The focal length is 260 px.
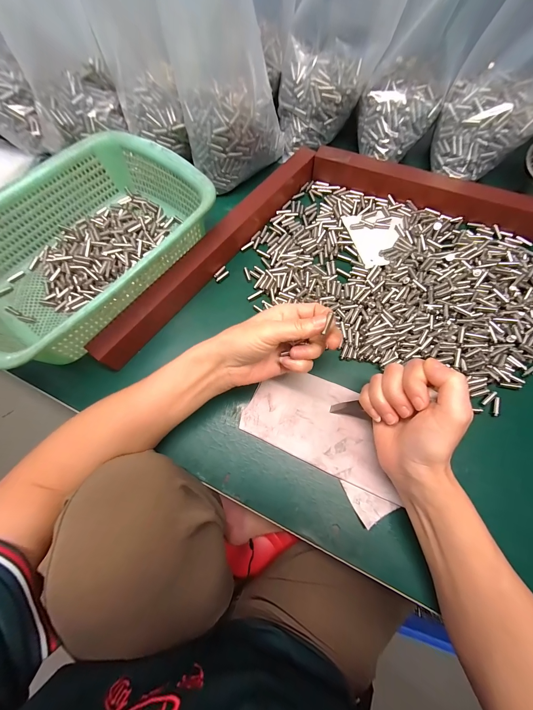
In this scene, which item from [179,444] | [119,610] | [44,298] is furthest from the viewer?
[44,298]

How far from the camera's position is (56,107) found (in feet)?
1.168

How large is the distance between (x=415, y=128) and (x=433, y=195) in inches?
3.63

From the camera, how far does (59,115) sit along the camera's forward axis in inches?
13.94

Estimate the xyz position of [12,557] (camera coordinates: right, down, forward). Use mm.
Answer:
(-163, 130, 167)

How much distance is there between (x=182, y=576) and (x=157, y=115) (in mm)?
519

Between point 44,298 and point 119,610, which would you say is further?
point 44,298

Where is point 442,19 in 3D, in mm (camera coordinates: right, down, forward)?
(184, -351, 272)

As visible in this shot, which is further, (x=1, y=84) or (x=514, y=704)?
(x=1, y=84)

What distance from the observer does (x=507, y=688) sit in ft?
0.558

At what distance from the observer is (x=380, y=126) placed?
0.358 metres

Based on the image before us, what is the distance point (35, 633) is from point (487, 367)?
43.2 centimetres

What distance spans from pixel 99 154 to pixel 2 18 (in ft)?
0.471

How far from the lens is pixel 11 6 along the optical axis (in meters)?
0.295

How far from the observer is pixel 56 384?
306 millimetres

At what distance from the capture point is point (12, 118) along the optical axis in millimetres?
397

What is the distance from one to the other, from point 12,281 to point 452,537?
542 millimetres

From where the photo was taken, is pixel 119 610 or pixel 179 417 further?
pixel 179 417

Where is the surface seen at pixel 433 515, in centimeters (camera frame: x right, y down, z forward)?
(12.6, 12.2, 19.7)

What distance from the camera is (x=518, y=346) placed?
29.3cm

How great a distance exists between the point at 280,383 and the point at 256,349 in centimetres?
8.0

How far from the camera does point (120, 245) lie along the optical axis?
329 mm

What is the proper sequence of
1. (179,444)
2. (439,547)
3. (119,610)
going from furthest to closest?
(179,444) → (439,547) → (119,610)
